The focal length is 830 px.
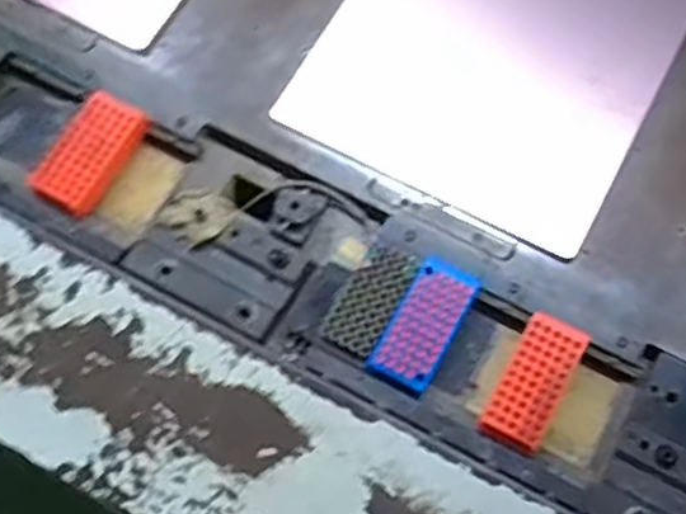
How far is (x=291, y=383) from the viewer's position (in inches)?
27.71

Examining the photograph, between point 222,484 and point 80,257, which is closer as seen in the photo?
point 222,484

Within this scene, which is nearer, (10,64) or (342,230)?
(342,230)

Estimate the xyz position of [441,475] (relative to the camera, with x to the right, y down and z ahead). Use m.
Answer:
(0.079, 0.174, 0.663)

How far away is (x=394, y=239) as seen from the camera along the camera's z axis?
2.613 feet

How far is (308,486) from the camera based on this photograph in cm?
68.0

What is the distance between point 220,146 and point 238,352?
23.6 cm

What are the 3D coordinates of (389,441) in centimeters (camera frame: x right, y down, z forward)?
(3.8, 14.7, 67.1)

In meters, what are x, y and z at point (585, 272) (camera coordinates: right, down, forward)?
(0.224, 0.014, 0.747)

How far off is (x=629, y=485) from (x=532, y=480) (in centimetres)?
8.4

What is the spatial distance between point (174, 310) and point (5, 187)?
9.22 inches

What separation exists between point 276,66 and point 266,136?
75 millimetres

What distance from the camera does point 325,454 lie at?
682mm

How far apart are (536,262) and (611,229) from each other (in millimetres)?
78

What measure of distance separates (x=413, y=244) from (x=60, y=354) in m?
0.312

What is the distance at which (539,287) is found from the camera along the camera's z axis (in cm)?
75.1

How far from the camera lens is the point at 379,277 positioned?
768 millimetres

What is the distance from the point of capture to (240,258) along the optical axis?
807mm

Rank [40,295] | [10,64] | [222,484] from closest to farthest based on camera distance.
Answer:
[222,484] < [40,295] < [10,64]

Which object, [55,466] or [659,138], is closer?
[55,466]

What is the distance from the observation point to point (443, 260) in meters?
0.758

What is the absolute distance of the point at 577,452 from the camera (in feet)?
2.376

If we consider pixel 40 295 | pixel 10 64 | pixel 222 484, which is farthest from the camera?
pixel 10 64
